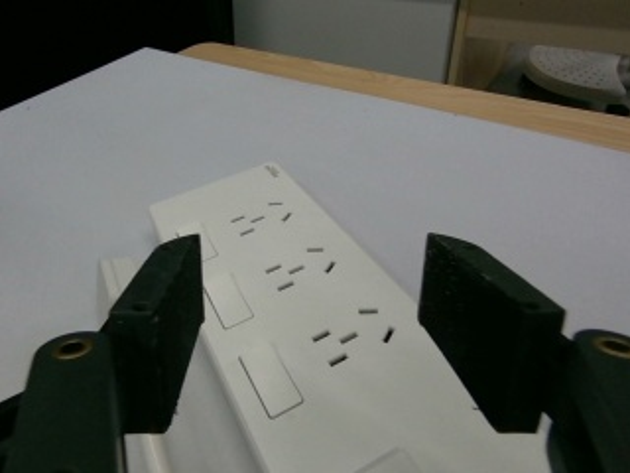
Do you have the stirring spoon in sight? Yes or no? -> No
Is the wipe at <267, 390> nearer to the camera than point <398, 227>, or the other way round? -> I can't see the wipe here.
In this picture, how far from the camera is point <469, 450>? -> Roughly 14.0 cm
